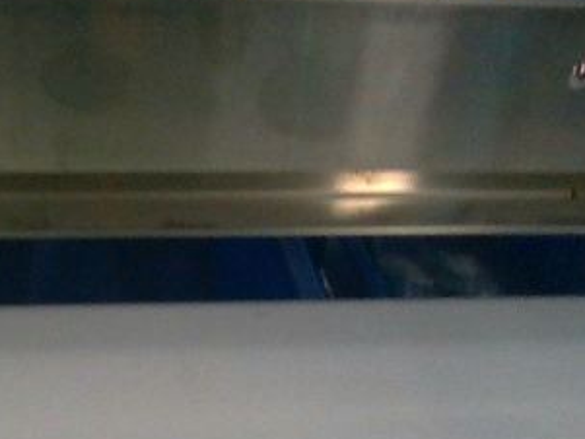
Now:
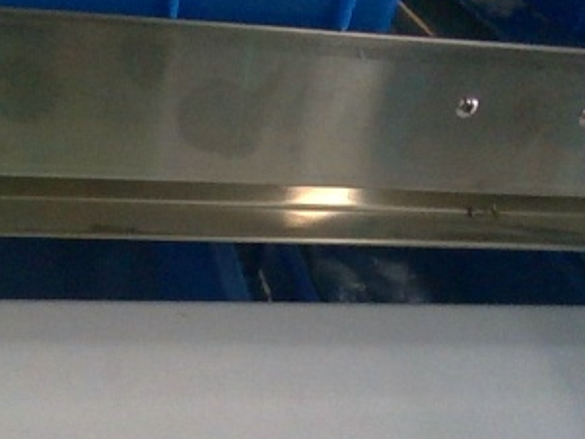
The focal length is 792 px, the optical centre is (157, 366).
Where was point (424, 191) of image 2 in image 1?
[527, 172]
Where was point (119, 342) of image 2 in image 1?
[192, 347]
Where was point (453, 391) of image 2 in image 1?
[557, 391]
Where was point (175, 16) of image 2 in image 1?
out of view
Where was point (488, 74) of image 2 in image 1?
out of view
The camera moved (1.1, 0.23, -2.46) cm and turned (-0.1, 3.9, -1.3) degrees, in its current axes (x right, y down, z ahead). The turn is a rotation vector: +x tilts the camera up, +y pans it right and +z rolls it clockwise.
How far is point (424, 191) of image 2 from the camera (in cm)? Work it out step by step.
In image 1: (527, 172)
Lens distortion: small
Without the rotation = (527, 172) rotated by (0.1, -3.9, 1.3) degrees = (468, 184)
Parallax in x = 468 - 424 = 44 px
Pixels from centre = 468 - 157 = 311 px
Depth = (focal length × move right - pixels from centre × move ahead) / parallax = (792 × 1.1 - 311 × (-2.46)) / 44 = (871.2 - (-765.06)) / 44 = 1636.26 / 44 = 37.2 cm
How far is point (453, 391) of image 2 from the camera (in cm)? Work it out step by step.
In image 1: (557, 391)
Lens distortion: small
Without the rotation = (557, 391) rotated by (0.1, -3.9, 1.3) degrees = (491, 397)
Parallax in x = 491 - 453 = 38 px
Pixels from centre = 491 - 157 = 334 px
Depth = (focal length × move right - pixels from centre × move ahead) / parallax = (792 × 1.1 - 334 × (-2.46)) / 38 = (871.2 - (-821.64)) / 38 = 1692.84 / 38 = 44.5 cm
